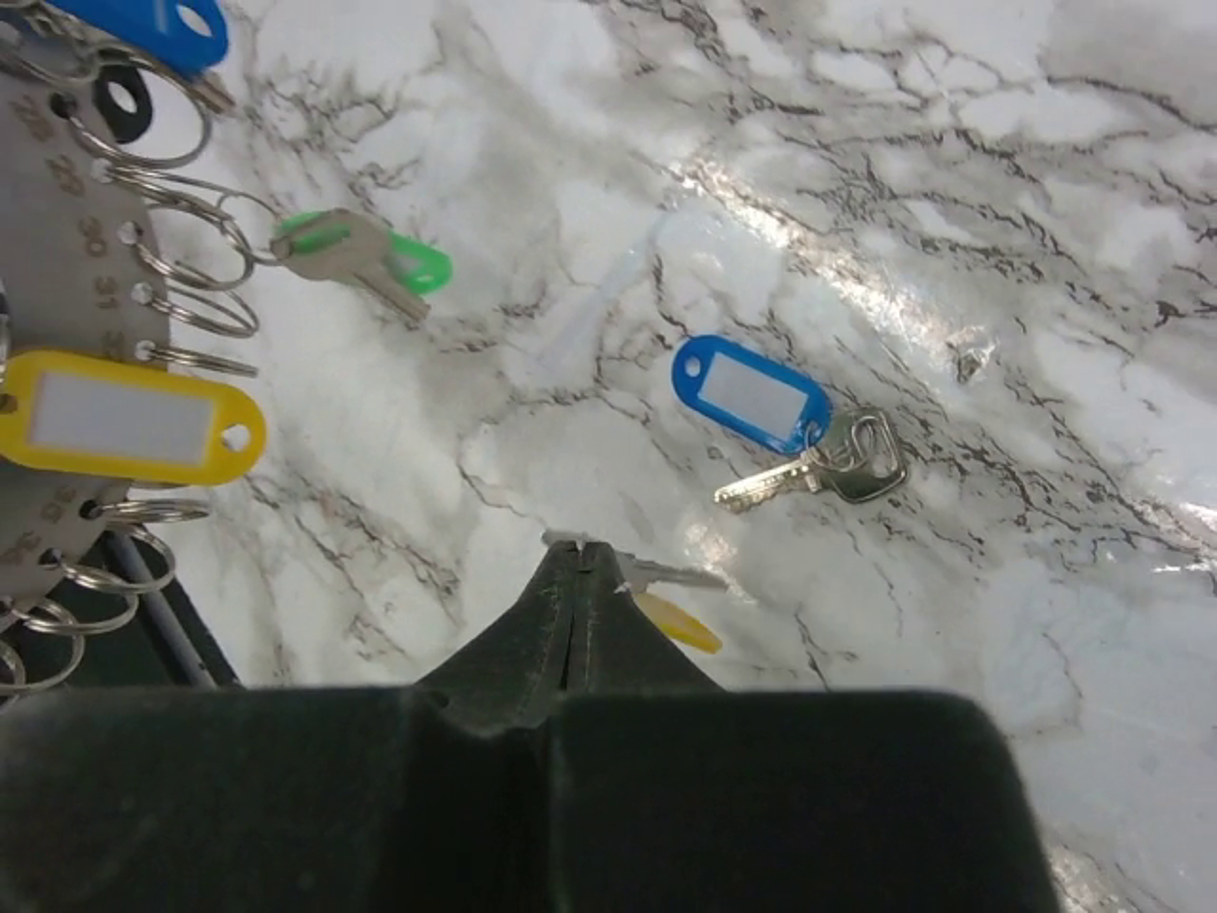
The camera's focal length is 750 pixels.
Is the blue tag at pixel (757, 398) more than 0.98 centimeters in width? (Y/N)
Y

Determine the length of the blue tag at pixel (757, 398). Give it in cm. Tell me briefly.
Maybe 4.8 centimeters.

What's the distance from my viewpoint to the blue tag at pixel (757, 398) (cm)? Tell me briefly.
About 20.9 centimeters.

